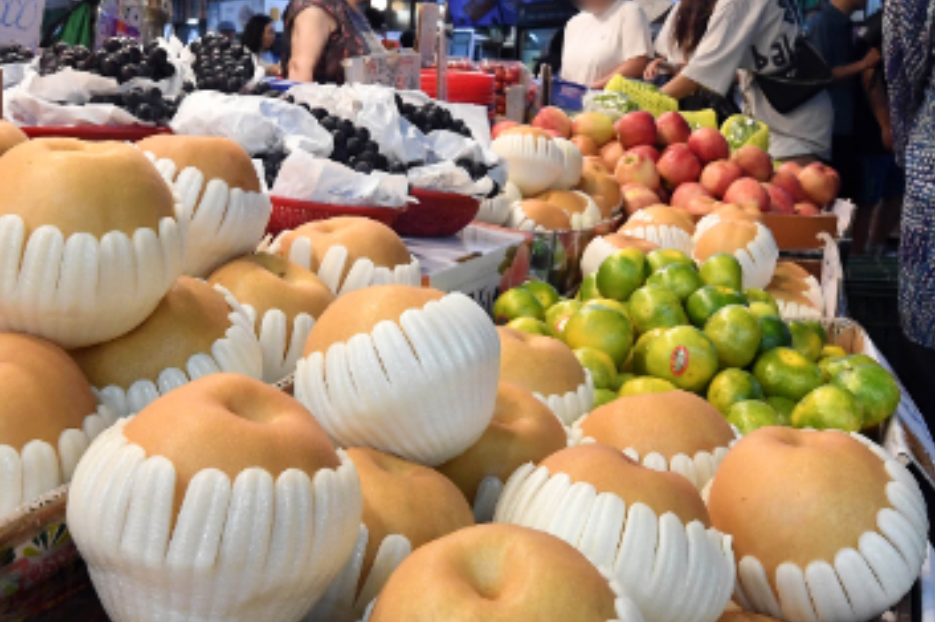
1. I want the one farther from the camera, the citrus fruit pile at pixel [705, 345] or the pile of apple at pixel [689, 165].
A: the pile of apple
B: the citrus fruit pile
A
